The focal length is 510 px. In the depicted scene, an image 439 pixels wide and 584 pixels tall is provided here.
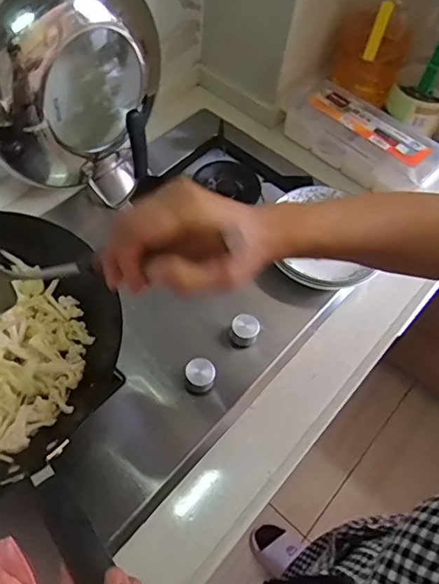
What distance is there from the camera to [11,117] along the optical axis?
0.672 metres

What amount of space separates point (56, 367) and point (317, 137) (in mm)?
578

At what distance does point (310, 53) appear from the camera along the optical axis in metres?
0.876

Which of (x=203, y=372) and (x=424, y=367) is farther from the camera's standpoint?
(x=424, y=367)

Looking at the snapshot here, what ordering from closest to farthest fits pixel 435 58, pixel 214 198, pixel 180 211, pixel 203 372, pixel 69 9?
pixel 180 211
pixel 214 198
pixel 203 372
pixel 69 9
pixel 435 58

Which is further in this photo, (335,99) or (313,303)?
(335,99)

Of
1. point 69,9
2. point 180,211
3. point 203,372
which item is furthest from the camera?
point 69,9

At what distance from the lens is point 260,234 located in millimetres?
357

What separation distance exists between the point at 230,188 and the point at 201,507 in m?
0.580

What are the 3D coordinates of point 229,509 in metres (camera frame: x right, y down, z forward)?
(0.017, 0.405, 0.972)

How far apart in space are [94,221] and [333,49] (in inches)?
19.94

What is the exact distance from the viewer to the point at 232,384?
73.7cm

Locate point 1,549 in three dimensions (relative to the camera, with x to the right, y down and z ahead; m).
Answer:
(-0.223, 0.261, 0.520)

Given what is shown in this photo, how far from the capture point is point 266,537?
50.51 inches

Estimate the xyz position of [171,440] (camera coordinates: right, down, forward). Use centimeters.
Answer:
(-7.9, 23.7, 82.4)

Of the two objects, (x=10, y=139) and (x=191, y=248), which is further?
(x=10, y=139)

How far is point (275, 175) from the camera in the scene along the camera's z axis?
0.830 m

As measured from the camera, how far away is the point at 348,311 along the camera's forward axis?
0.704 metres

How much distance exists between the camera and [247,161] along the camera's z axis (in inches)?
33.54

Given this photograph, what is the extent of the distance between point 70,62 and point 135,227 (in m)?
0.560

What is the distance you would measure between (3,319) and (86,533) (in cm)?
26.0

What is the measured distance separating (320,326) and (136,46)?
0.481m

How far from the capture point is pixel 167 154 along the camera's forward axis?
0.943 metres
